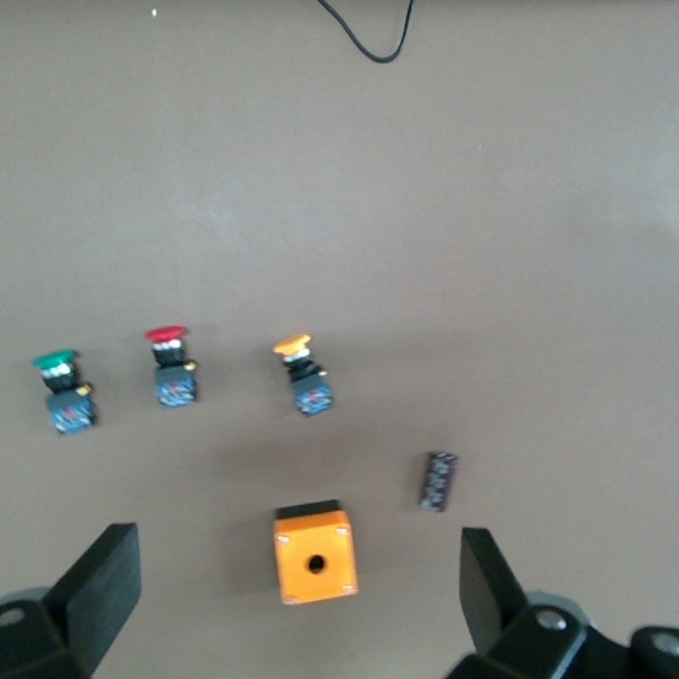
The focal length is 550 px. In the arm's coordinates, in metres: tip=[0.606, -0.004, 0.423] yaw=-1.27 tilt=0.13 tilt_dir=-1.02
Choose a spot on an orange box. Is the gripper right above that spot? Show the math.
Orange box: pixel (313, 556)
Going straight down, the gripper lands at: (276, 365)
Offset right in the picture ≈ 0.032 m
Offset up in the picture ≈ -0.195 m
Picture right, in the arm's axes = (cos(yaw), sin(yaw)) = (cos(-1.27), sin(-1.27)) = (0.296, -0.955)
Picture up, in the arm's axes = (-sin(yaw), cos(yaw)) = (0.955, 0.296)
Move = offset right × picture right + offset up × picture up = 0.032 × (0.296, -0.955) + (-0.195) × (0.955, 0.296) = (-0.177, -0.088) m
Target = tip + move = (0.606, -0.004) + (-0.177, -0.088) = (0.429, -0.092) m
Distance to move = √((-0.177)² + (-0.088)²) = 0.198 m
Lined up (within 0.02 m)? 0.198 ≥ 0.02, so no
